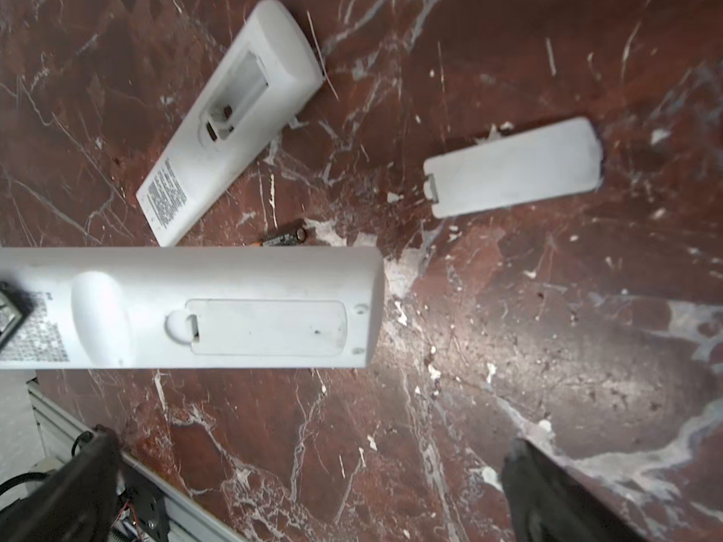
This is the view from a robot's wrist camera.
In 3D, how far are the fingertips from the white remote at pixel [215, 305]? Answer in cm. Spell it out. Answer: six centimetres
